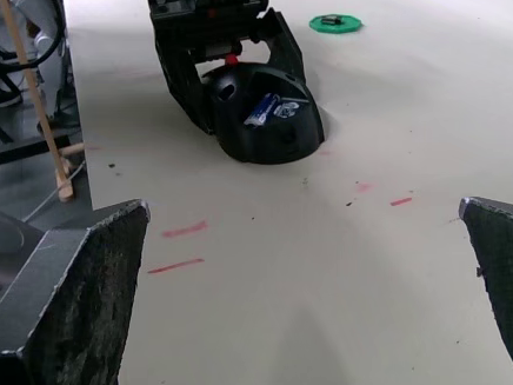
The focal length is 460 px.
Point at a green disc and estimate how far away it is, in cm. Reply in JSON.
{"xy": [327, 22], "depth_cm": 45.7}
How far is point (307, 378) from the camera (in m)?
0.157
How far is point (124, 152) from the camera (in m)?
0.285
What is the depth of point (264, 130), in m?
0.253
